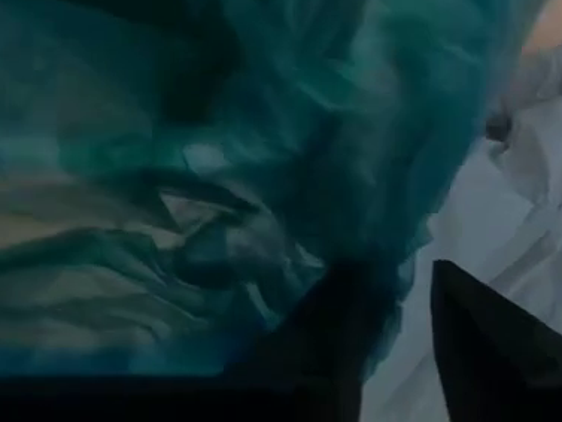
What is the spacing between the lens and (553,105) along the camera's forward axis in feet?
0.687

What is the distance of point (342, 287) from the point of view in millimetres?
88

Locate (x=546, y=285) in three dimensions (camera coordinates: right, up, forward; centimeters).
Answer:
(12.5, -3.6, 21.5)

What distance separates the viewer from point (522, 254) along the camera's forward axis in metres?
0.205

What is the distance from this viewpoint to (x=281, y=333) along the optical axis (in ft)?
0.237

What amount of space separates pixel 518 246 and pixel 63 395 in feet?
0.661

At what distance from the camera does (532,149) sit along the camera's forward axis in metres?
0.201

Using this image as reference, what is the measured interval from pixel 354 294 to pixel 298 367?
25 millimetres

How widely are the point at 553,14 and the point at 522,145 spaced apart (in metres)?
0.193

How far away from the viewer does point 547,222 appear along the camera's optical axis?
19.7 cm

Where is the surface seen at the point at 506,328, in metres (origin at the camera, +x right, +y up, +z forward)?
(0.033, -0.017, 0.068)

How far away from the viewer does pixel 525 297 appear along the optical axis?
8.56 inches

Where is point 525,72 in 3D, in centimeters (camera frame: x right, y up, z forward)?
(12.1, 6.9, 22.4)

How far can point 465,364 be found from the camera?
0.252 ft

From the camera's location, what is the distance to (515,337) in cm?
6.5
